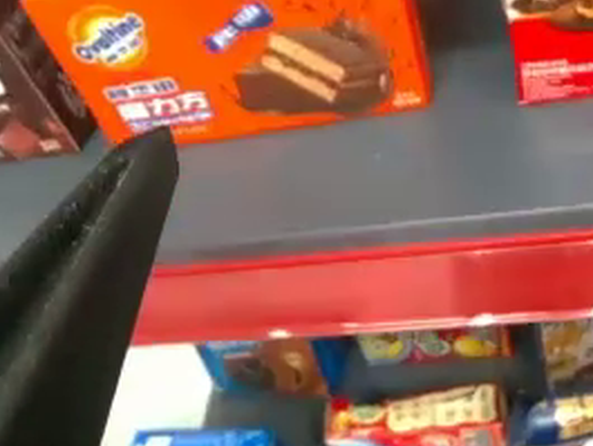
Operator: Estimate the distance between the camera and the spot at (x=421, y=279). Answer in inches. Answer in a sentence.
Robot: The range from the camera to the spot at (x=421, y=279) is 12.7 inches.
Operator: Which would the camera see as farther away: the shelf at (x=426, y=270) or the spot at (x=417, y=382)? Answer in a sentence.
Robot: From the camera's viewpoint, the farther of the shelf at (x=426, y=270) and the spot at (x=417, y=382) is the spot at (x=417, y=382).
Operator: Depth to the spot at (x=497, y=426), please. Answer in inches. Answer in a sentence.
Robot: The z-distance from the camera to the spot at (x=497, y=426) is 23.8 inches.
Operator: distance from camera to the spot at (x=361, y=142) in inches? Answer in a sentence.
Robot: The camera sees the spot at (x=361, y=142) at a depth of 14.4 inches.
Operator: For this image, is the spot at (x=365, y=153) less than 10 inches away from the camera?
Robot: no
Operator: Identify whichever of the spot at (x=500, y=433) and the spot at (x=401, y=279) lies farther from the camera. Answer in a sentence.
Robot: When the spot at (x=500, y=433) and the spot at (x=401, y=279) are compared by camera distance, the farther is the spot at (x=500, y=433).
